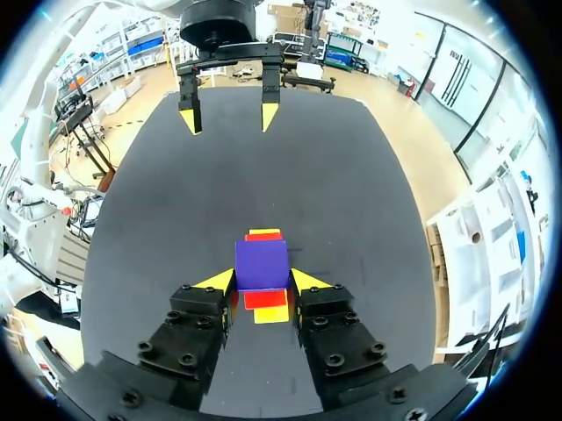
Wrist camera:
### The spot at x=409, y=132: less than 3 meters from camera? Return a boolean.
true

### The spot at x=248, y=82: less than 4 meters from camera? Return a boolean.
true

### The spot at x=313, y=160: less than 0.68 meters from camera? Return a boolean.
true

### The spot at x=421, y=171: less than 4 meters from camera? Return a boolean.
true

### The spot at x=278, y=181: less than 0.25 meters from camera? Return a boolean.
false

